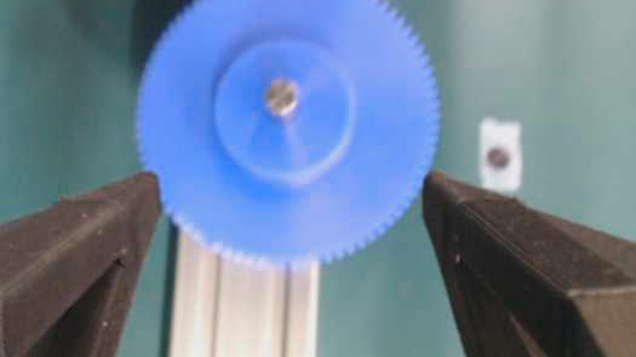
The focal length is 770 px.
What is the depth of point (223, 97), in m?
0.305
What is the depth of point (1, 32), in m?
0.384
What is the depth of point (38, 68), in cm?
38.0
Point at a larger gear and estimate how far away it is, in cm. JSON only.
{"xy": [287, 127], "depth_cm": 30.2}
